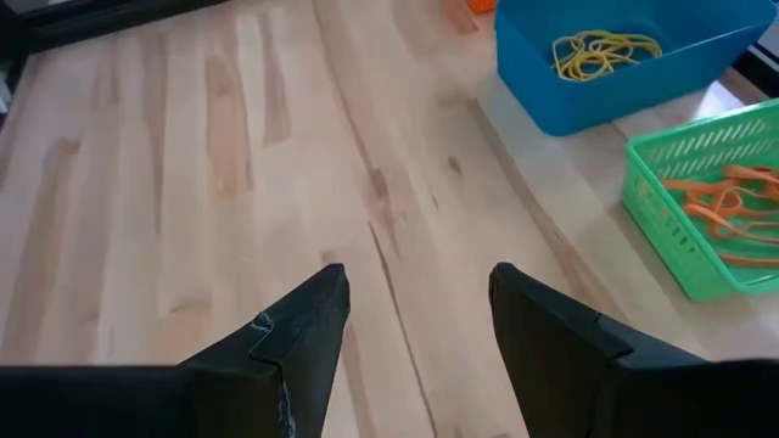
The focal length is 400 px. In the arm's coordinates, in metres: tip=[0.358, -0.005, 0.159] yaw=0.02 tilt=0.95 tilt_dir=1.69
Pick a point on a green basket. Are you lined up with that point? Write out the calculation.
Green basket: at (685, 152)
Spot straight below the gripper: (443, 390)
Error right in the image ~ 0.183 m
Error up in the image ~ 0.145 m
Image right, in the arm's axes = (cos(yaw), sin(yaw)) = (cos(0.02), sin(0.02)) = (1.000, 0.020)
Image up, in the arm's axes = (-sin(yaw), cos(yaw)) = (-0.020, 1.000)
Move = error right * image right + error up * image up = 0.183 * (1.000, 0.020) + 0.145 * (-0.020, 1.000) = (0.180, 0.149) m
Target = tip + move = (0.358, -0.005) + (0.180, 0.149) = (0.538, 0.144) m
Length of the move = sqrt(0.180**2 + 0.149**2) = 0.234 m
Lined up (within 0.02 m)? 0.234 >= 0.02, so no
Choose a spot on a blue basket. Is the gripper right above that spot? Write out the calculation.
Blue basket: at (718, 24)
Spot straight below the gripper: (443, 390)
Error right in the image ~ 0.258 m
Error up in the image ~ 0.277 m
Image right, in the arm's axes = (cos(yaw), sin(yaw)) = (cos(0.02), sin(0.02)) = (1.000, 0.020)
Image up, in the arm's axes = (-sin(yaw), cos(yaw)) = (-0.020, 1.000)
Move = error right * image right + error up * image up = 0.258 * (1.000, 0.020) + 0.277 * (-0.020, 1.000) = (0.252, 0.282) m
Target = tip + move = (0.358, -0.005) + (0.252, 0.282) = (0.610, 0.277) m
Length of the move = sqrt(0.252**2 + 0.282**2) = 0.378 m
Lined up (within 0.02 m)? 0.378 >= 0.02, so no
